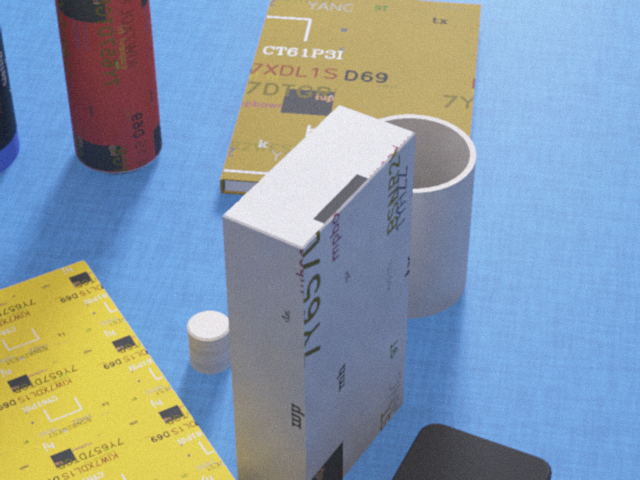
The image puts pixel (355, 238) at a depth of 65 centimeters.
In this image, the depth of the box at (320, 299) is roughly 64 centimeters.
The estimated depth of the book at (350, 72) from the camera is 98 centimeters.
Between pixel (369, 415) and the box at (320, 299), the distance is 12 centimeters.
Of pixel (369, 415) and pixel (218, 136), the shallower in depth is pixel (369, 415).
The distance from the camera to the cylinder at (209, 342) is 78 centimeters.
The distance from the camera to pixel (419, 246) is 79 centimeters.
